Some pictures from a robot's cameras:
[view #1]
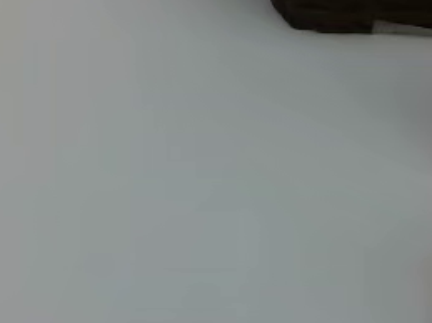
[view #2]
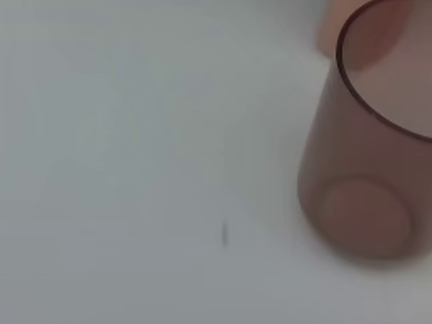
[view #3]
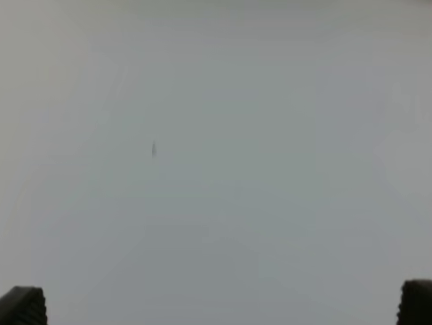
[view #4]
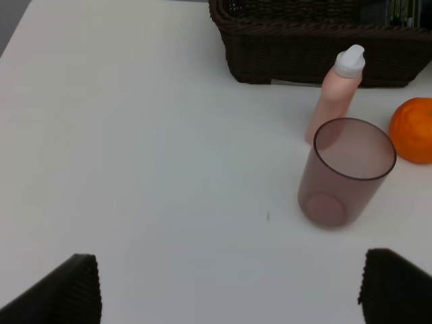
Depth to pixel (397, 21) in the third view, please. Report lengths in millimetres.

About 527 millimetres from the camera.

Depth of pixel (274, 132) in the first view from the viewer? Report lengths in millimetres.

Looks like 489 millimetres.

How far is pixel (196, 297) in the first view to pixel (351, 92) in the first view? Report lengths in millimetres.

Best guess: 143 millimetres.

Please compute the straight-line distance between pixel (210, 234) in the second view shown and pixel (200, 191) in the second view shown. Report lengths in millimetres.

My estimate is 21 millimetres.

